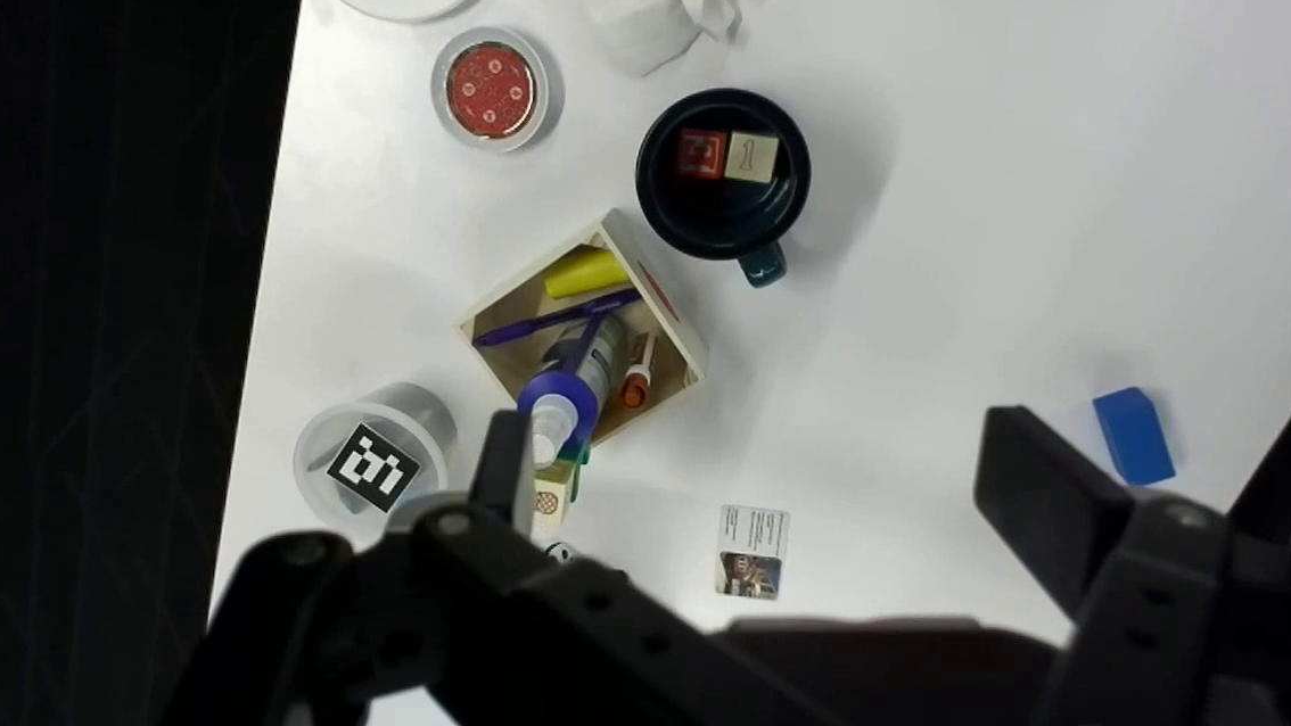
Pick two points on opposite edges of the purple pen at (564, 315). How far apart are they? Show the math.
Physical span ≈ 12.4 cm
Edges: (474, 344), (638, 293)
Span in the image = √((638 − 474)² + (344 − 293)²) = 172 px
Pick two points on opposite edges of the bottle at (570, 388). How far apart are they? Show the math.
Physical span ≈ 4.5 cm
Edges: (536, 372), (603, 403)
Span in the image = √((603 − 536)² + (403 − 372)²) = 74 px
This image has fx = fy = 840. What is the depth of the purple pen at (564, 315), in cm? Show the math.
Distance from the camera = focal length × physical span / span in the image = 840 × 12.4 / 172 = 60.6 cm
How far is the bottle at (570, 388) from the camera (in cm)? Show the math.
Distance from the camera = focal length × physical span / span in the image = 840 × 4.5 / 74 = 51.1 cm
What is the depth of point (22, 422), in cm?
169.3
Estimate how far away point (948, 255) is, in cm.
57.9
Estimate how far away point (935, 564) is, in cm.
65.4
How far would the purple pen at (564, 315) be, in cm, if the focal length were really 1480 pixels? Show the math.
Distance from the camera = focal length × physical span / span in the image = 1480 × 12.4 / 172 = 106.7 cm
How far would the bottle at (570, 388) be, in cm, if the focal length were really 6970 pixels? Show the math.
Distance from the camera = focal length × physical span / span in the image = 6970 × 4.5 / 74 = 423.9 cm
